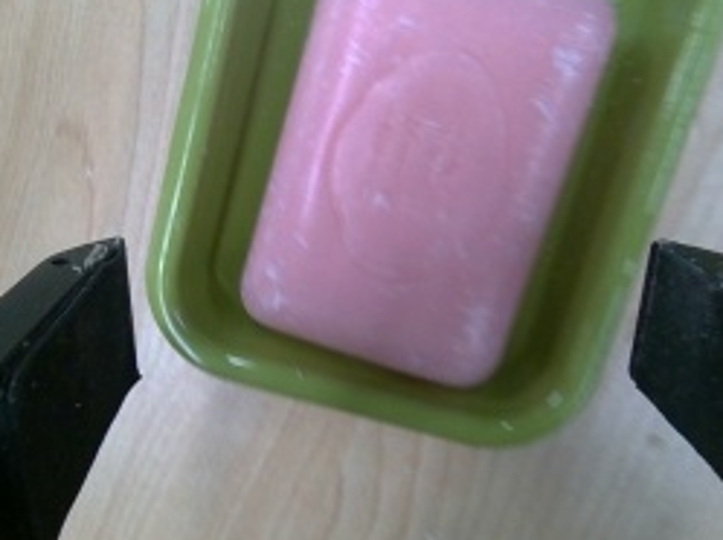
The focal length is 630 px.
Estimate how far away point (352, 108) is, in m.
0.109
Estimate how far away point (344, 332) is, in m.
0.117
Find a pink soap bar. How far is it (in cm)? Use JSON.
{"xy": [457, 45], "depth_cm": 10.5}
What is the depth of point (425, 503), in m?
0.168
